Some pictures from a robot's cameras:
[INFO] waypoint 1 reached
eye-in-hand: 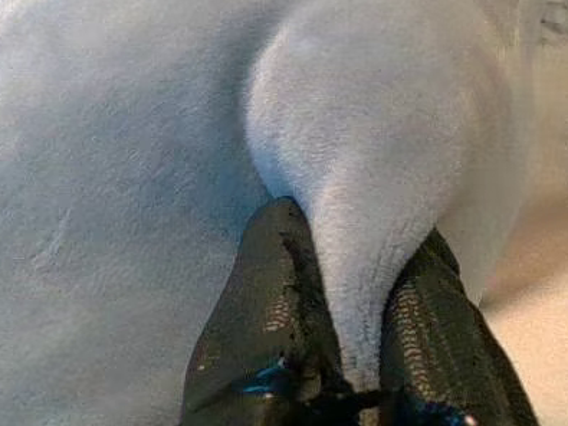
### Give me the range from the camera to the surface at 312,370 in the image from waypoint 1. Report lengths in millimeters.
62

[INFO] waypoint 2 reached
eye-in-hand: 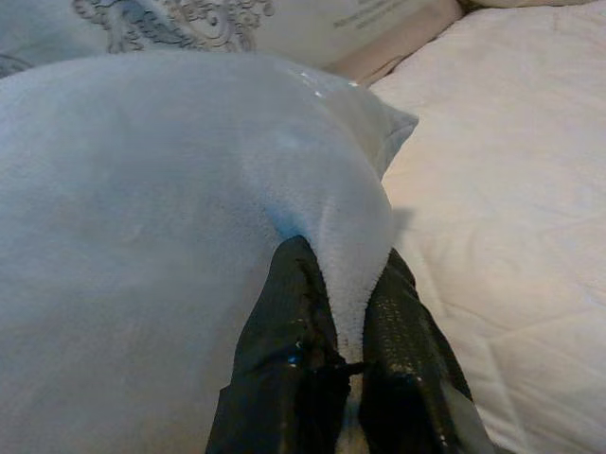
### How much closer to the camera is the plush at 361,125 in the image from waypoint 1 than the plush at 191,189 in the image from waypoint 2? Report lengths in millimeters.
32

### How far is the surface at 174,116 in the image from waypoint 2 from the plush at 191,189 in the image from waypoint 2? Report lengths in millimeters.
32

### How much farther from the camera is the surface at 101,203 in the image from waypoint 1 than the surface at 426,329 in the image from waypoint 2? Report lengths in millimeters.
39

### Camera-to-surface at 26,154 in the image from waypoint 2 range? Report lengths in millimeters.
123

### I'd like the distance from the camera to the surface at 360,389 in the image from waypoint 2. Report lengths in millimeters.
66

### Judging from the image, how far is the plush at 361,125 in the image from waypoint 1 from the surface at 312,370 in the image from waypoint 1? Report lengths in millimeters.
38

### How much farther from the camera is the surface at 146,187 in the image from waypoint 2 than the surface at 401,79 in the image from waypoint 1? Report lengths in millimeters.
26

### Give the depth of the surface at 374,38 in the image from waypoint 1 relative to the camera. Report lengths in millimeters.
98

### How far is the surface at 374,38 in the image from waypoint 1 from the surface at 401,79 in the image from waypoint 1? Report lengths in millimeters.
12

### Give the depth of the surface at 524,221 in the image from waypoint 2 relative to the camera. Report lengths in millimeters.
379

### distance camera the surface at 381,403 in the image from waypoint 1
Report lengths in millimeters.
65

